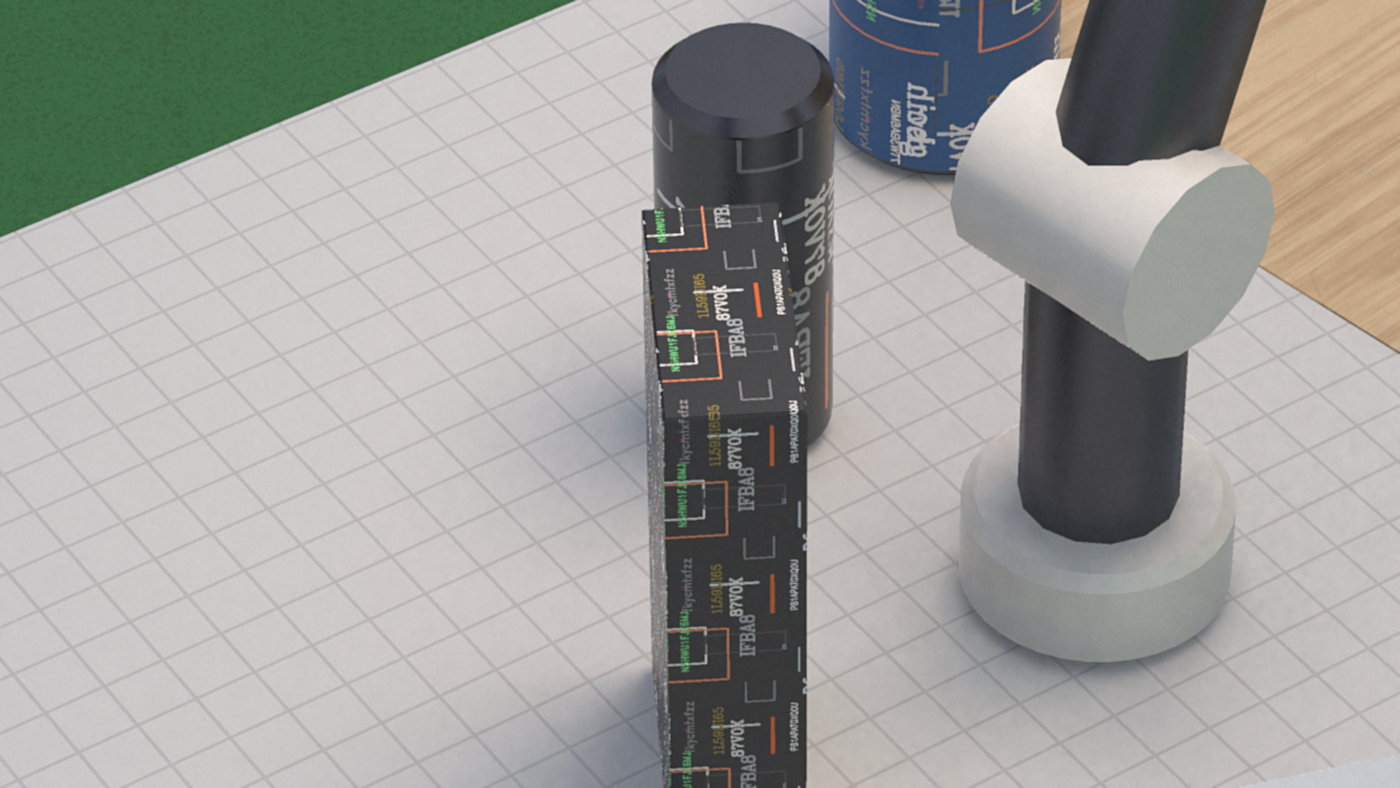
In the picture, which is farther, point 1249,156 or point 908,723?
point 1249,156

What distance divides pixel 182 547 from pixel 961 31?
29.6 cm

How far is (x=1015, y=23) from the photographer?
1759 mm

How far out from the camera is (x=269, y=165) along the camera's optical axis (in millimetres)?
1806

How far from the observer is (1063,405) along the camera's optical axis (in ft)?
5.20

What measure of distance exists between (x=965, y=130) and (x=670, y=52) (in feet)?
0.58

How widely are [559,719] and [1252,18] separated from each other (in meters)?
0.29

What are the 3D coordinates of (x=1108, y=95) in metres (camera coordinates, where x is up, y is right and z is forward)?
(0.081, 0.111, 1.527)

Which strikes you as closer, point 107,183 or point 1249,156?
point 1249,156

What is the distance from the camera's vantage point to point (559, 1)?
9.898 feet

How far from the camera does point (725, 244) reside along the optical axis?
1504 millimetres

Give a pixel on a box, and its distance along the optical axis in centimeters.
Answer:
(725, 498), 147.1 centimeters

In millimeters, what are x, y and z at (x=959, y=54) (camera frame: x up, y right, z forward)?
(106, 81, 1759)

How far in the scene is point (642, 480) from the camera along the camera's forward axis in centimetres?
169.1

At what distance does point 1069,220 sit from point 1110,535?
0.12 meters

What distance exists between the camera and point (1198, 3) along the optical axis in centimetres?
151.0

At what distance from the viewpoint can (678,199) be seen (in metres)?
1.63

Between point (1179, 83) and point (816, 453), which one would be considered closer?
point (1179, 83)
